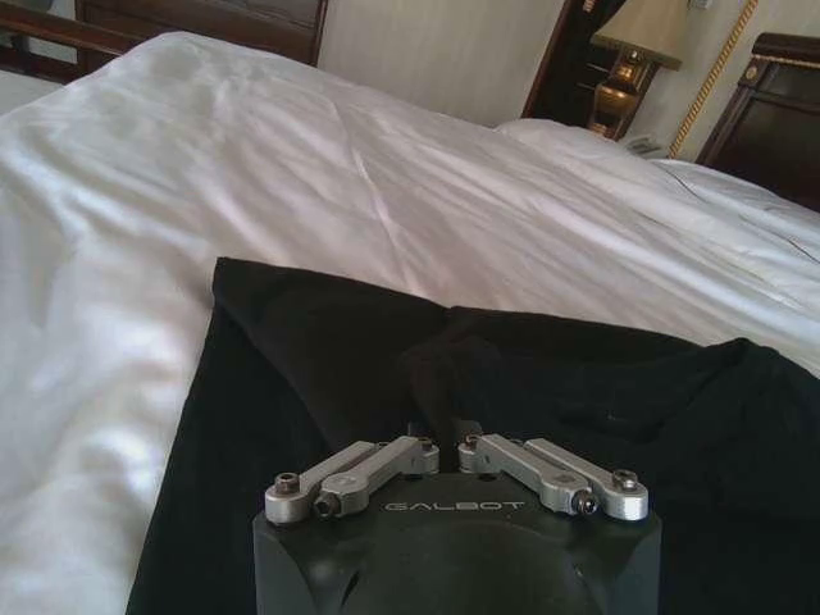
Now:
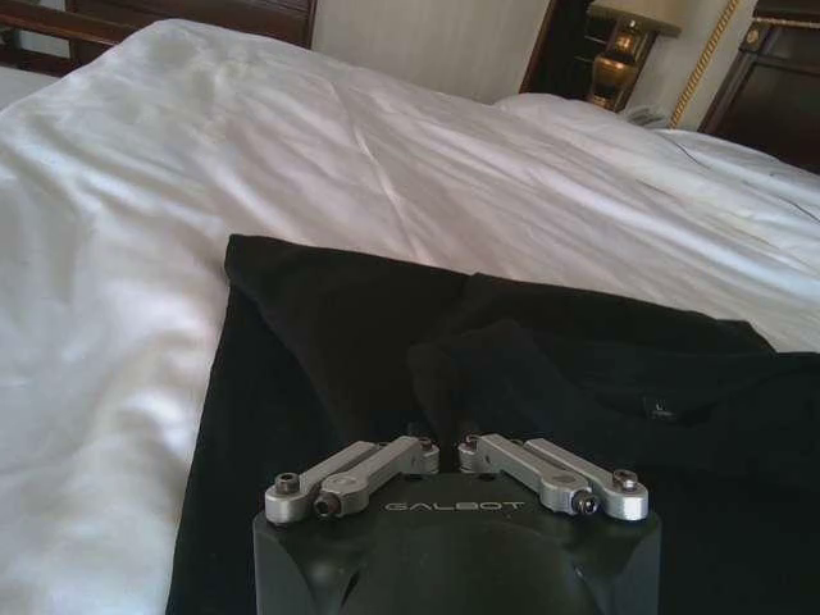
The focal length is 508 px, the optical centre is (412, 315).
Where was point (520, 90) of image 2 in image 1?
[522, 115]
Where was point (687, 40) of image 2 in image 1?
[687, 73]
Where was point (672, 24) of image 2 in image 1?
[673, 57]
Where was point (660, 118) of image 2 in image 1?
[659, 148]
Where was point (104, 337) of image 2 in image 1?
[75, 366]
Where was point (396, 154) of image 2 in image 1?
[394, 177]
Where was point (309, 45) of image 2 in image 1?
[315, 62]
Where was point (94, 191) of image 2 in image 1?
[80, 209]
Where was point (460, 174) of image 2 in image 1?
[457, 200]
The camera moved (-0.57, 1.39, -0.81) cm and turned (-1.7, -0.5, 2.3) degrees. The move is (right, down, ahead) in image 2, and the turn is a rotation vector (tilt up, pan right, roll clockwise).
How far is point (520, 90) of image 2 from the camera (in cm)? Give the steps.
Same point in image 1: (522, 115)
Lens distortion: small
With the camera's turn undone = (522, 115) rotated by (1.7, 0.5, -2.3) degrees = (520, 93)
Disparity in y = 93 − 90 = 3 px, too small to triangulate
Depth ≈ 361.8 cm
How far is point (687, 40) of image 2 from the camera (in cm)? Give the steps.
Same point in image 1: (687, 73)
Lens distortion: small
With the camera's turn undone = (687, 73) rotated by (1.7, 0.5, -2.3) degrees = (687, 42)
Disparity in y = 42 − 40 = 2 px, too small to triangulate
Depth ≈ 231.3 cm
